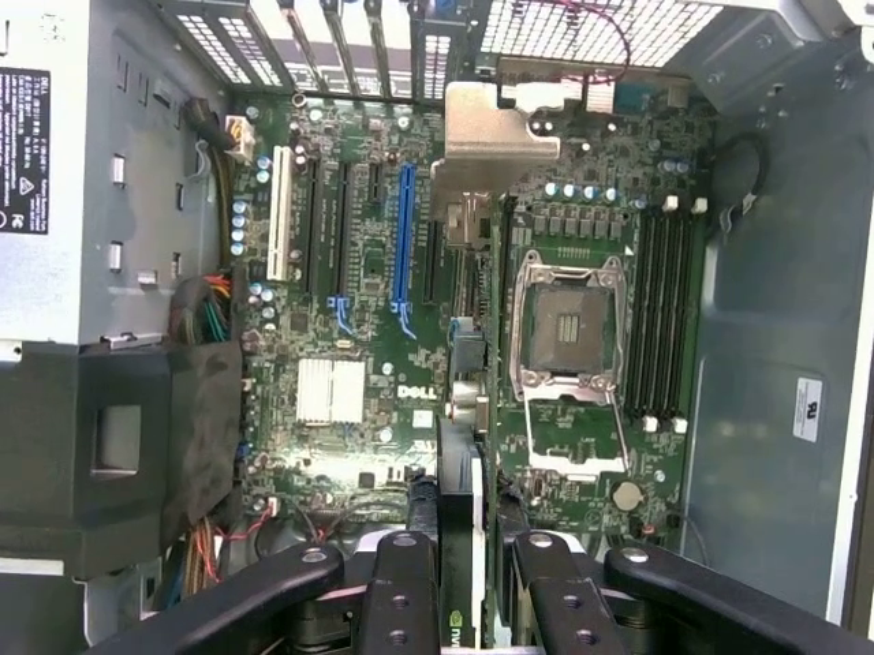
The span of the CPU socket @ (x=568, y=307) from edge to edge is 76 mm.
The depth at the CPU socket @ (x=568, y=307) is 365 mm.
The depth at the motherboard @ (x=365, y=292) is 362 mm.
